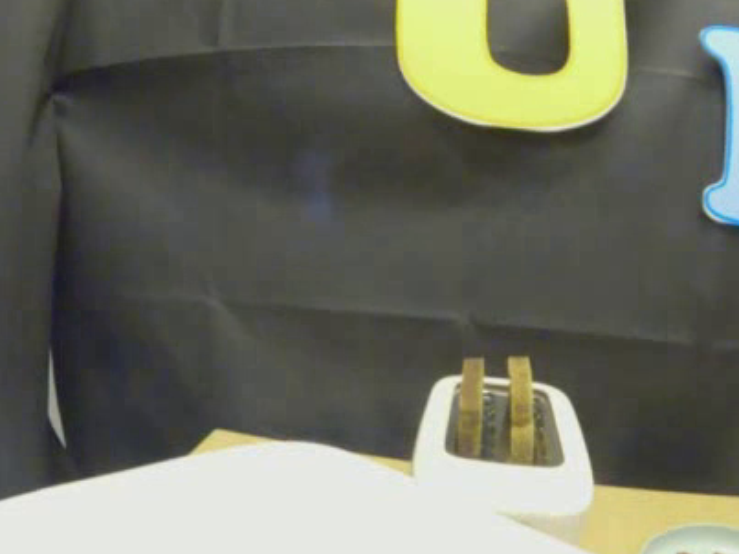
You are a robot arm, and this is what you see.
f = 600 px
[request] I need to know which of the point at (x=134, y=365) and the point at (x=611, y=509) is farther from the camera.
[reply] I'd go with the point at (x=134, y=365).
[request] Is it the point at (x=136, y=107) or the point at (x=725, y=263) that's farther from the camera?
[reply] It would be the point at (x=136, y=107).
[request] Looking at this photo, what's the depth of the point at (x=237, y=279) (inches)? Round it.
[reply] 32 inches, roughly.
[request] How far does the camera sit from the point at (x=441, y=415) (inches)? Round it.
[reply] Maybe 18 inches.
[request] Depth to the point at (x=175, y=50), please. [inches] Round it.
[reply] It's about 32 inches away.
